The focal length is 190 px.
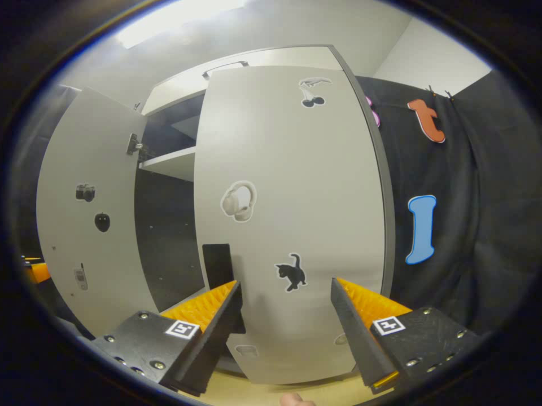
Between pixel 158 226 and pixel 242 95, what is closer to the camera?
pixel 242 95

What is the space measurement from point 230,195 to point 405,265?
2.291 ft

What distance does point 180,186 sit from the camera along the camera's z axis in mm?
522

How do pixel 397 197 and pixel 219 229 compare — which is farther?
pixel 397 197

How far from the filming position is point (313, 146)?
0.820 feet

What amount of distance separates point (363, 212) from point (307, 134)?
0.508 feet

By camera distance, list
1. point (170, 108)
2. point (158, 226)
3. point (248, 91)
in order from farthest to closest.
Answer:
1. point (158, 226)
2. point (170, 108)
3. point (248, 91)

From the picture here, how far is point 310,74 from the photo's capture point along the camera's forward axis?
0.264 meters

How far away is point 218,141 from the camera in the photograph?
0.901 feet

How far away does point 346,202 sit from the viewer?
0.237 m

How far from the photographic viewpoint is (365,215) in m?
0.231

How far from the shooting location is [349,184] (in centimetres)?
23.8

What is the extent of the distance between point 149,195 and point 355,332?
49.8 centimetres

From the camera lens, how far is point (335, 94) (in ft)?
0.827

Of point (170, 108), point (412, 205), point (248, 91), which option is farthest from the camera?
point (412, 205)

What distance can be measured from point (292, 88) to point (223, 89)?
13.7 centimetres

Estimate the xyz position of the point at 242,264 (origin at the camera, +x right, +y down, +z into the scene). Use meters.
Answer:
(-0.043, 0.103, 0.251)

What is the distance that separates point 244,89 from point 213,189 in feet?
0.731

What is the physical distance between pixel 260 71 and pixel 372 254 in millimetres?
432

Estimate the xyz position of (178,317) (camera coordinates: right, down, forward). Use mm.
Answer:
(-60, 80, 80)

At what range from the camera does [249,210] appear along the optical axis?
0.256 m

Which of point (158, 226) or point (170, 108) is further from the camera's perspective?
point (158, 226)

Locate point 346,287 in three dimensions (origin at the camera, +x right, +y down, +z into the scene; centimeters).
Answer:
(6.1, 7.8, 12.3)
